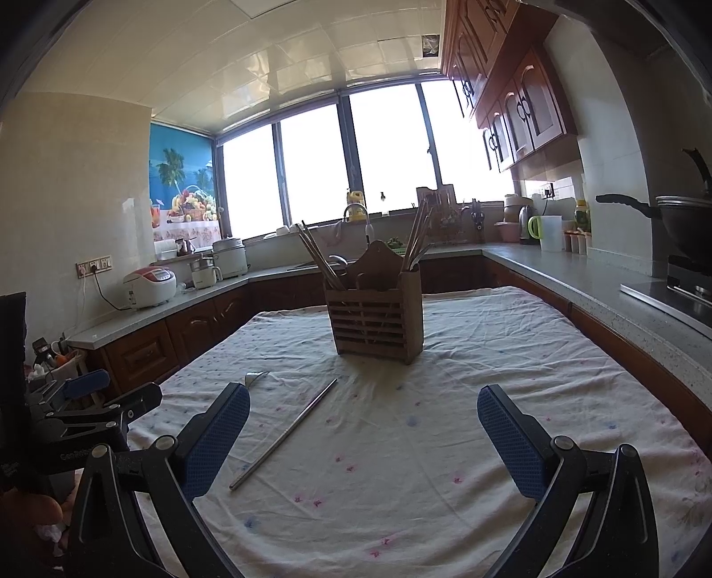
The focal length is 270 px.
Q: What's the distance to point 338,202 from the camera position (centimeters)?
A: 215.1 cm
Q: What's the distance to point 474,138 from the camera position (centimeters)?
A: 173.7 cm
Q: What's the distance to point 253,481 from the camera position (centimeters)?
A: 20.5 cm
